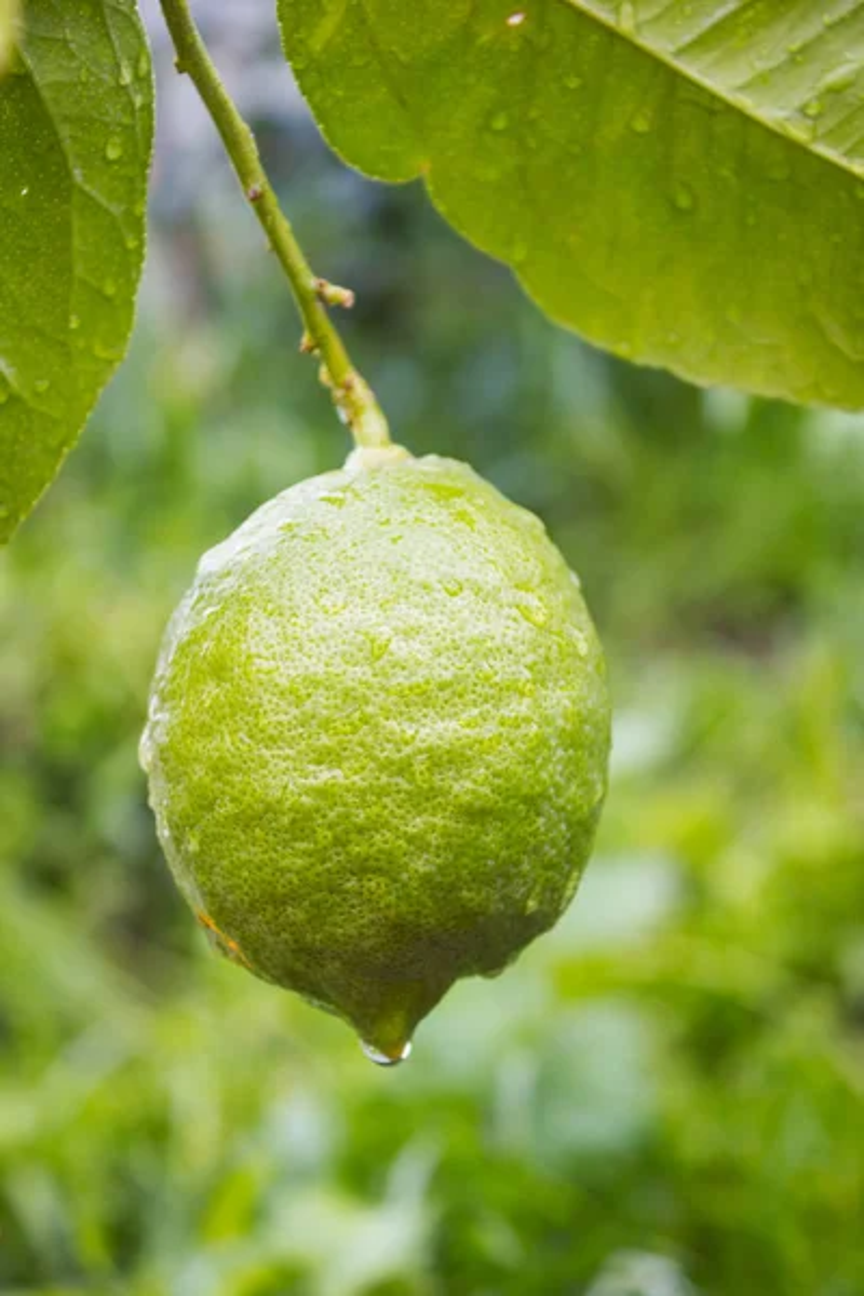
From where the picture was taken, the lemon at 381,737 is about 31.0 centimeters away.
The surface at 212,845 has a depth from the camera of 31.5 centimeters.
Measured in 3D, the distance from the lemon at 381,737 to the surface at 808,158 is 10.0 centimeters.
Measured from the camera, the surface at 402,551 is 32.1 centimeters away.
From the lens, the surface at 504,27 is about 31.8 centimeters away.
From the lens, the surface at 808,158 is about 32.1 centimeters away.
